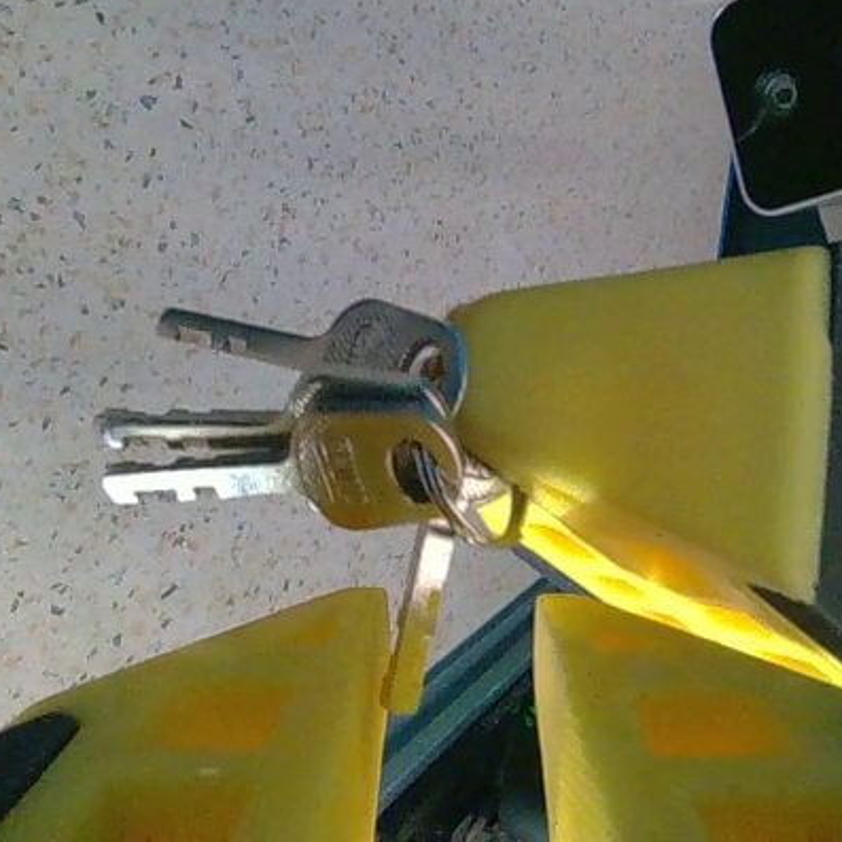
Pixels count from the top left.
pre-approach end effector alignment for the key located at (376, 334): 0.01 m to the left, 0.03 m up
